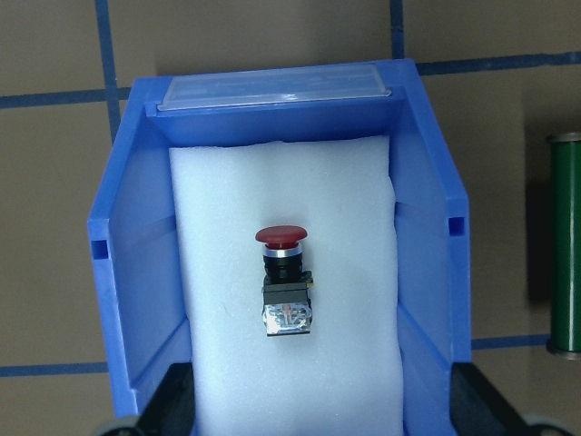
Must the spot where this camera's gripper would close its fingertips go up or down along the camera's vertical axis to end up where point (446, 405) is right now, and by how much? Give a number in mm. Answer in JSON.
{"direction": "down", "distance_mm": 47}

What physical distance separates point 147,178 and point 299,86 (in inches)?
4.74

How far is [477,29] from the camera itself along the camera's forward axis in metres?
0.340

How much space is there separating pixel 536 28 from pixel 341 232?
9.00 inches

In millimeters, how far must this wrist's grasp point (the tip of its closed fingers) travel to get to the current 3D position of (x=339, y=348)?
189

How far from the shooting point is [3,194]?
36.0 cm

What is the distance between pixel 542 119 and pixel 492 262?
0.126 m

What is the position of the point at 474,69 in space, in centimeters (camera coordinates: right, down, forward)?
(14.8, -12.3, 34.3)

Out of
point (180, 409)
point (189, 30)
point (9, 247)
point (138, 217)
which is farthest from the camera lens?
point (9, 247)

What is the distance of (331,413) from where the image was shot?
34.8cm

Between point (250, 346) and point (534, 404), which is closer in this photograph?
point (250, 346)

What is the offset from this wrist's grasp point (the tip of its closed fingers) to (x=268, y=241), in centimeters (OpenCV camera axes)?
(-3.0, -4.2, 13.8)

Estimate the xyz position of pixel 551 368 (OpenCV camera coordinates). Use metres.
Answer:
(0.230, 0.132, 0.373)

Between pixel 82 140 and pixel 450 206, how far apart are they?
29.8cm

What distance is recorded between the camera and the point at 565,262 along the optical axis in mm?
293

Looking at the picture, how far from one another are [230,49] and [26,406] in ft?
1.205

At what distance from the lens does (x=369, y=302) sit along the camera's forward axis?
337mm

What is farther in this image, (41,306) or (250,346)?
(41,306)

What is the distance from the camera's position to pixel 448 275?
22.4cm

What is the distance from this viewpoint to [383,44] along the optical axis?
0.342m

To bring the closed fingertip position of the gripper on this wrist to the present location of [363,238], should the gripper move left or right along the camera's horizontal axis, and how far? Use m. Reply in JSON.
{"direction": "right", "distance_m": 0.043}

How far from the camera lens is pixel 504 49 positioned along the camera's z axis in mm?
341

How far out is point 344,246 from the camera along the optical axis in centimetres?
33.2

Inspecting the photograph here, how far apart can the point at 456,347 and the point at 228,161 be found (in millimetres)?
204

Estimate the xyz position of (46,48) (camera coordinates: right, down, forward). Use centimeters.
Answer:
(-20.2, -14.1, 34.5)

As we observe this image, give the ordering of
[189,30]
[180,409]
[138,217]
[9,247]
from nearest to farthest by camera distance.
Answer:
[180,409], [138,217], [189,30], [9,247]

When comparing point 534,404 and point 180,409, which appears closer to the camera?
point 180,409
